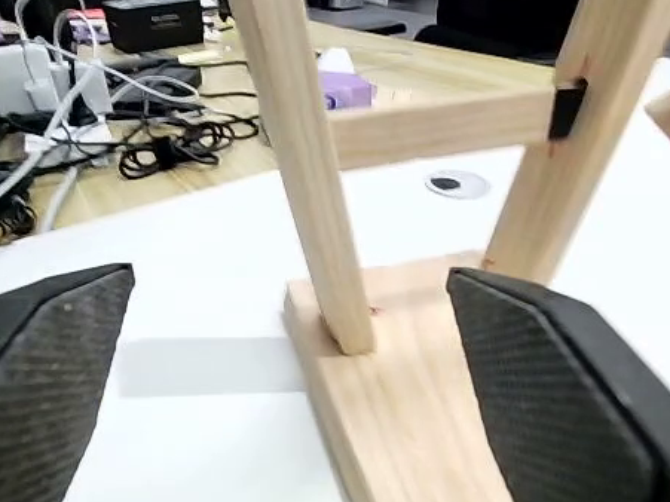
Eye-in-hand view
The scene depth at the surface at <79, 168> is 47.9 centimetres.
The surface at <242, 340> is at a depth of 28.3 centimetres.
In camera coordinates, the surface at <594, 45> has a depth of 20.0 centimetres.
The camera sees the surface at <309, 210> at a depth of 18.3 centimetres.
